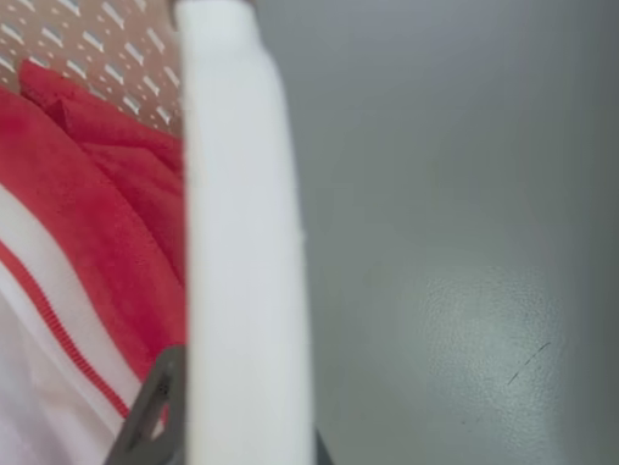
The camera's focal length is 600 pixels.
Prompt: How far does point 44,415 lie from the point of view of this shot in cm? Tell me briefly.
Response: Approximately 13.4 cm.

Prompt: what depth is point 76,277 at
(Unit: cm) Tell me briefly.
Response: Close to 14.3 cm.

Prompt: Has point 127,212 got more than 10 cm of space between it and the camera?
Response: yes

